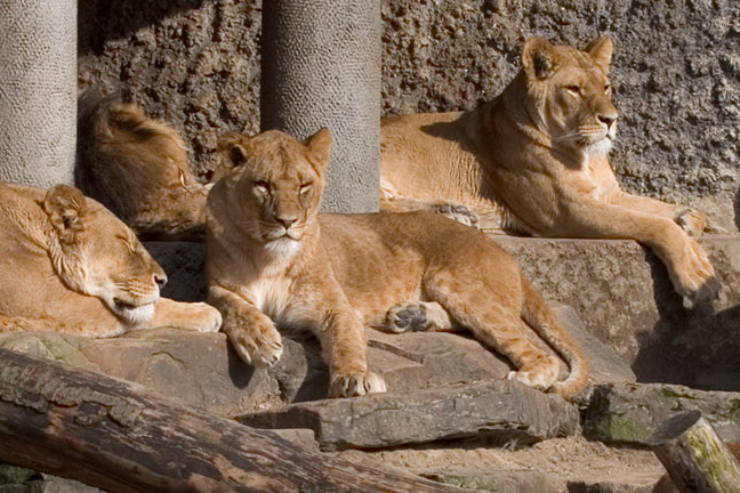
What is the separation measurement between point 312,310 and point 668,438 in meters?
6.57

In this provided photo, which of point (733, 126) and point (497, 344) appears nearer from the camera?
point (497, 344)

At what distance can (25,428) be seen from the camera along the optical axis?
39.8ft

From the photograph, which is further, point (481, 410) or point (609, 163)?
point (609, 163)

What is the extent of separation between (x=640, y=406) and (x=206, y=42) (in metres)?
6.22

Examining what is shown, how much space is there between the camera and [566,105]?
811 inches

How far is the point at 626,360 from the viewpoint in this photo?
19.9 metres

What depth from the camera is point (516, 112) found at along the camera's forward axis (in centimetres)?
2100

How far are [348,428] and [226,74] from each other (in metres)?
7.91

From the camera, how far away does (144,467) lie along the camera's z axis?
11.8m

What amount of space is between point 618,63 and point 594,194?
3.57 ft

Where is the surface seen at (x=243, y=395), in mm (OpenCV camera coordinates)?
(-500, 591, 15856)

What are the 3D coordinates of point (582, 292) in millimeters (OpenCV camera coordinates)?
(1058, 230, 19879)

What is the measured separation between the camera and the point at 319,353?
16.8 meters

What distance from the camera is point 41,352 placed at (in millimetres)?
14111

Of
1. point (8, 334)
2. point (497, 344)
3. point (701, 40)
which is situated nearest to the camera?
point (8, 334)

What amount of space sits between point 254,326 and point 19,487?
278cm

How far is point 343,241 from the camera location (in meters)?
17.9

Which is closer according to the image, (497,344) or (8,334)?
(8,334)

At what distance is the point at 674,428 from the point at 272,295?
21.7ft

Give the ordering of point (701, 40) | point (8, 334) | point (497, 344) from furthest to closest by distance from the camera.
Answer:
1. point (701, 40)
2. point (497, 344)
3. point (8, 334)

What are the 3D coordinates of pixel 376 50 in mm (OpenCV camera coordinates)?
(31, -964, 19742)

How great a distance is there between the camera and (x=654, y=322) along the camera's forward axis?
791 inches
